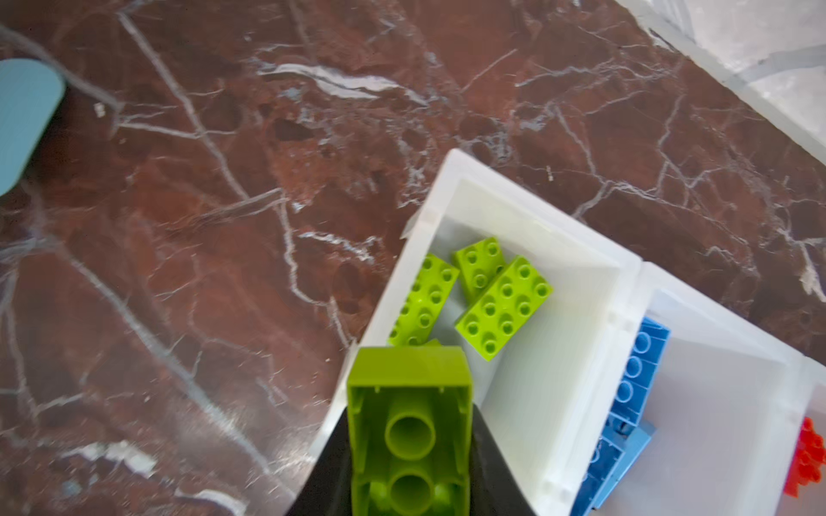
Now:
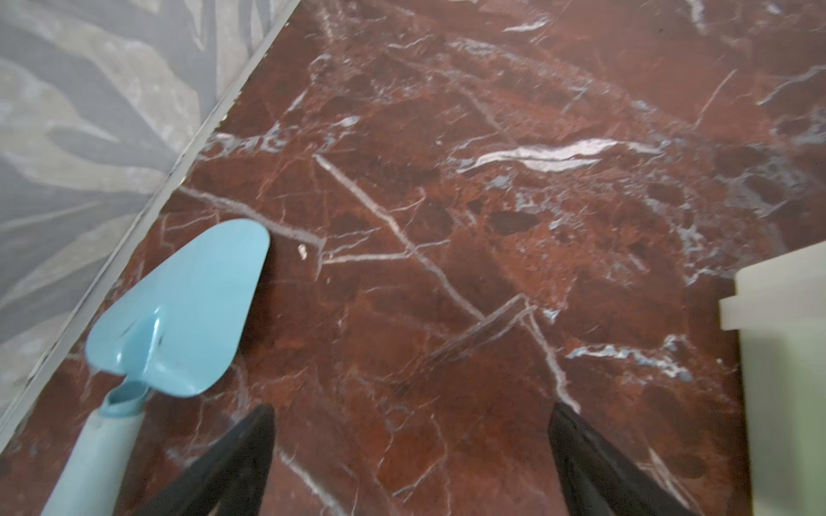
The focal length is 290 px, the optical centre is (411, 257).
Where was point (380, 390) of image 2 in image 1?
[156, 232]
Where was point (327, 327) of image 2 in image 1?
[118, 179]
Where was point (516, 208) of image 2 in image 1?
[298, 120]
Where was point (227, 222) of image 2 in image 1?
[17, 60]
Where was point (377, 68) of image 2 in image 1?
out of view
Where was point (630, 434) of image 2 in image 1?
[322, 286]
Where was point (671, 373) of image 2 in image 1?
[362, 258]
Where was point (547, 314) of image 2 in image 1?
[295, 206]
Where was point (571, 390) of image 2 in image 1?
[295, 256]
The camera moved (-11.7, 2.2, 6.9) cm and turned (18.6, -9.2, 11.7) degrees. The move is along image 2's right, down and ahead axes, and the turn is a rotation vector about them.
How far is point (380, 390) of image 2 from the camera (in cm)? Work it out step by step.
Same point in image 1: (156, 232)
Lens distortion: small
Corrected for the turn = (156, 232) rotated by (-18.6, 9.2, -11.7) degrees = (228, 370)
Parallax in x = 228 - 380 = -152 px
Pixels from centre = 228 - 411 = -183 px
Depth = (focal length × move right - pixels from centre × move ahead) / parallax = (290 × (-11.7) - (-183) × 6.9) / (-152) = (-3393 - (-1262.7)) / (-152) = -2130.3 / (-152) = 14.0 cm
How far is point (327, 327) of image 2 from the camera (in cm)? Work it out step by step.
Same point in image 1: (118, 179)
Lens distortion: small
Corrected for the turn = (118, 179) rotated by (-18.6, 9.2, -11.7) degrees = (200, 327)
Parallax in x = 200 - 327 = -127 px
Pixels from centre = 200 - 411 = -211 px
Depth = (focal length × move right - pixels from centre × move ahead) / parallax = (290 × (-11.7) - (-211) × 6.9) / (-127) = (-3393 - (-1455.9)) / (-127) = -1937.1 / (-127) = 15.3 cm
